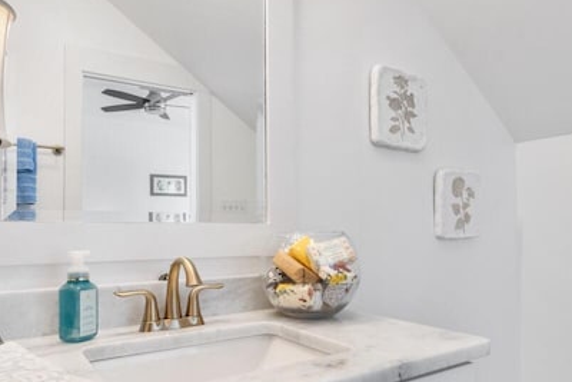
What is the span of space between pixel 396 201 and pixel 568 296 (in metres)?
0.88

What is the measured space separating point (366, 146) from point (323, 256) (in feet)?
1.87

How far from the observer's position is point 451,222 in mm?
1732

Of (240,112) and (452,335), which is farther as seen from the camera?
(240,112)

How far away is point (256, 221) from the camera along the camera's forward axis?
4.11ft

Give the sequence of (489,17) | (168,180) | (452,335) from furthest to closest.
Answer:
(489,17)
(168,180)
(452,335)

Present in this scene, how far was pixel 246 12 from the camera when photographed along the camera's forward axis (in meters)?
1.34

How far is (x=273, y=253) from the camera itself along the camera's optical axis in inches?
49.5

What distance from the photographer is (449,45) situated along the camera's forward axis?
182 centimetres

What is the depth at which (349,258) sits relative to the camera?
1.11 m

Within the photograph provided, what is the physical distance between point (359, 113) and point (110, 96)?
0.79 m

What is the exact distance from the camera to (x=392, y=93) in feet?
5.18

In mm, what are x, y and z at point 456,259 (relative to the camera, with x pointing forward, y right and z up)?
(1770, 658, -268)

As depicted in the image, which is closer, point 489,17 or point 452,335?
point 452,335

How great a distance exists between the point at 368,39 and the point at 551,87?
750 millimetres

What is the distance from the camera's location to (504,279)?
1935 mm

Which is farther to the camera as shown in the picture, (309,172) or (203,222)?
(309,172)

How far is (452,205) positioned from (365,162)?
459 mm

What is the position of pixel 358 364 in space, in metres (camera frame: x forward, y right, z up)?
(0.75, 0.12, -0.29)

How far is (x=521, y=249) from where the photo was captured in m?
2.00

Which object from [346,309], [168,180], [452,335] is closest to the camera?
[452,335]

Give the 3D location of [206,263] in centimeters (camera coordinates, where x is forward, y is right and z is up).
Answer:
(116, -20, -19)

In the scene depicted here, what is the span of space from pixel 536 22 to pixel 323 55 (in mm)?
763
